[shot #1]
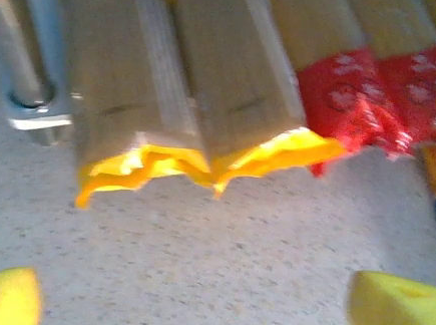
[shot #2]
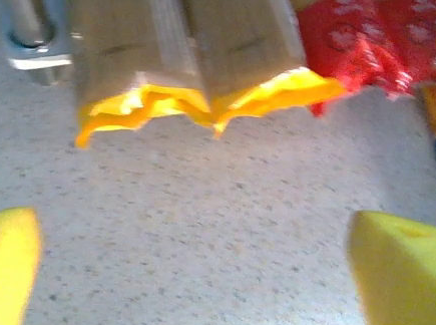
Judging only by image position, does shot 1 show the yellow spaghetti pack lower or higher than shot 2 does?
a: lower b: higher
a
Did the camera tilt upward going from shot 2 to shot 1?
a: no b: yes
b
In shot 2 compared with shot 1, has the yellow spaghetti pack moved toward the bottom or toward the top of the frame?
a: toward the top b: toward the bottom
a
